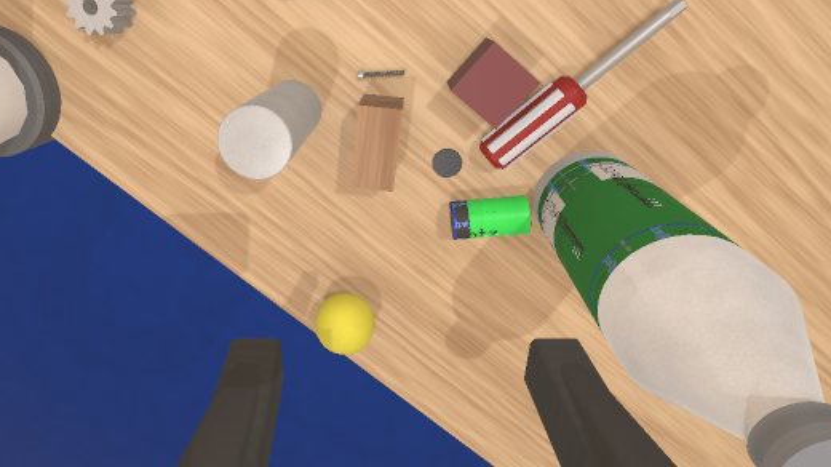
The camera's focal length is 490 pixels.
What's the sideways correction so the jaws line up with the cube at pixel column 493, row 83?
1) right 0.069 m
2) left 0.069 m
1

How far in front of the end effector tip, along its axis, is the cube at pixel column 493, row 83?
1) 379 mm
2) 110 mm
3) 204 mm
3

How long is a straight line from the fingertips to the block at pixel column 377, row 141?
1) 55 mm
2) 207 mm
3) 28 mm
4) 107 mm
2

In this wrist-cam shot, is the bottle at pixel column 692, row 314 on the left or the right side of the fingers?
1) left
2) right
2

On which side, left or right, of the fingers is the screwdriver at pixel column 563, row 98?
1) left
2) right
2

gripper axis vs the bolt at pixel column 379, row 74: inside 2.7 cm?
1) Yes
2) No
1

